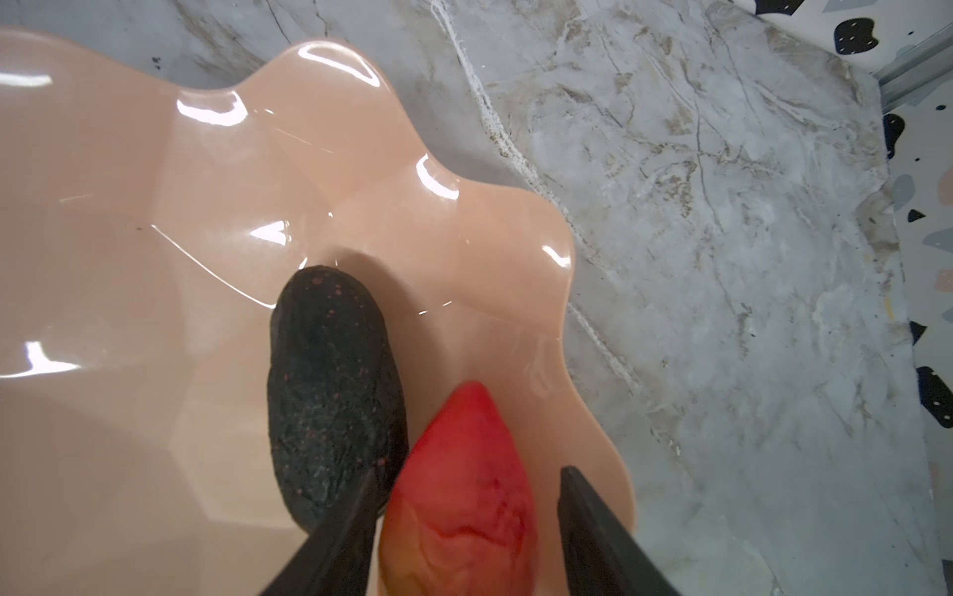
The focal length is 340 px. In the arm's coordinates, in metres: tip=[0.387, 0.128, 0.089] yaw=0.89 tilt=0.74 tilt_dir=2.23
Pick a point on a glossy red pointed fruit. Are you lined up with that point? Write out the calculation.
Glossy red pointed fruit: at (464, 495)
Going straight down, the gripper lands at: (463, 480)
Offset right in the image ≈ 0.001 m
Offset up in the image ≈ -0.003 m
Image right, in the arm's axes = (cos(yaw), sin(yaw)) = (cos(0.89), sin(0.89)) = (0.629, 0.777)
Image up, in the arm's axes = (-sin(yaw), cos(yaw)) = (-0.777, 0.629)
Move = offset right · image right + offset up · image up = 0.001 · (0.629, 0.777) + (-0.003) · (-0.777, 0.629) = (0.003, -0.001) m
New position = tip + move = (0.387, 0.128) + (0.003, -0.001) = (0.390, 0.127) m
Length of the move = √(0.003² + (-0.001)²) = 0.003 m
Lined up (within 0.02 m)? 0.003 < 0.02, so yes
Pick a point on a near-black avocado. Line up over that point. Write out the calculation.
Near-black avocado: at (333, 403)
Going straight down, the gripper lands at: (463, 480)
Offset right in the image ≈ -0.040 m
Offset up in the image ≈ 0.021 m
Image right, in the arm's axes = (cos(yaw), sin(yaw)) = (cos(0.89), sin(0.89)) = (0.629, 0.777)
Image up, in the arm's axes = (-sin(yaw), cos(yaw)) = (-0.777, 0.629)
Move = offset right · image right + offset up · image up = -0.040 · (0.629, 0.777) + 0.021 · (-0.777, 0.629) = (-0.041, -0.018) m
New position = tip + move = (0.387, 0.128) + (-0.041, -0.018) = (0.346, 0.110) m
Length of the move = √((-0.041)² + (-0.018)²) = 0.045 m
Lined up before the move (within 0.02 m)? 0.045 ≥ 0.02, so no
